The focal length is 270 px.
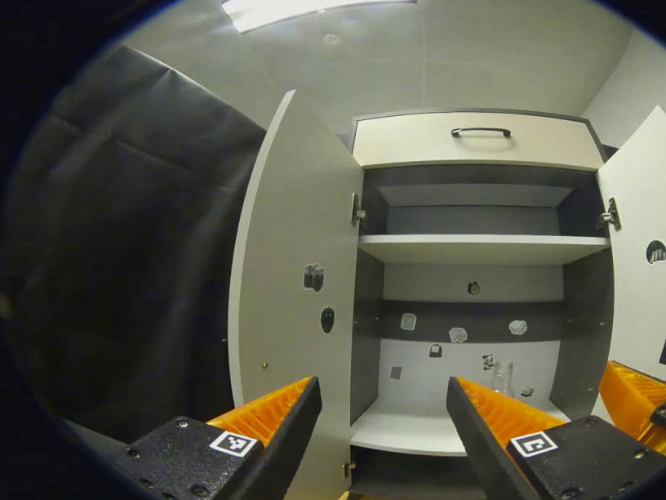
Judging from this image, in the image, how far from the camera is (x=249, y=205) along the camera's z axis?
23.0cm

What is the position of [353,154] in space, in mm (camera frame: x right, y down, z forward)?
(34, -217, 489)

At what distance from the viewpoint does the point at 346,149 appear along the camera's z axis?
0.41 m

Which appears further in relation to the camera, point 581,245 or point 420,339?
point 420,339

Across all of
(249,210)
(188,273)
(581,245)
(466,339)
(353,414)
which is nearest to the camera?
(249,210)

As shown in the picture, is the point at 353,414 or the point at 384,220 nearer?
the point at 353,414

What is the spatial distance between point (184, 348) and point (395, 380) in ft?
1.83

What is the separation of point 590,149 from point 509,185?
0.21m

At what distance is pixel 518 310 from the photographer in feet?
1.60

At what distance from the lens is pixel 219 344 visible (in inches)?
25.72

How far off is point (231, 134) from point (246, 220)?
2.452ft

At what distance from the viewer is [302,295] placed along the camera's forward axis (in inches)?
11.54

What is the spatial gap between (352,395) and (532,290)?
1.636 ft

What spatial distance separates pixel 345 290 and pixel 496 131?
1.407ft

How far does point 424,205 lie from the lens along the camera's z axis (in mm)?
631

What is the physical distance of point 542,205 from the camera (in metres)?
0.49

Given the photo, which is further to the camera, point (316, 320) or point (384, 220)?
point (384, 220)

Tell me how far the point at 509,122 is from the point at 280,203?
0.46 metres

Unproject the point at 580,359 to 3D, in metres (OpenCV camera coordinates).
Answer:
(0.480, 0.248, 0.295)

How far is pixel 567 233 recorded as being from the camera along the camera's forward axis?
0.42 m

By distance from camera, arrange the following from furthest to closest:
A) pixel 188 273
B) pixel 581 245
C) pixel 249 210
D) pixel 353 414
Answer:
1. pixel 188 273
2. pixel 353 414
3. pixel 581 245
4. pixel 249 210

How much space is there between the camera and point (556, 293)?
45.3 cm

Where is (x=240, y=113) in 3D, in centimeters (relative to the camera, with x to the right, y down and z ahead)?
(-36.7, -56.3, 79.6)
